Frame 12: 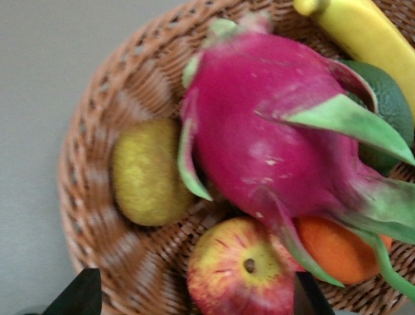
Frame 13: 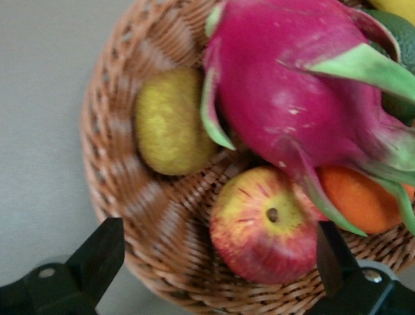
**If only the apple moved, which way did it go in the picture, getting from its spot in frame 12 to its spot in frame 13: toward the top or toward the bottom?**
toward the top

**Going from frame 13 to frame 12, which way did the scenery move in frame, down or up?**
down

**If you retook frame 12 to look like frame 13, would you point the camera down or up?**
down

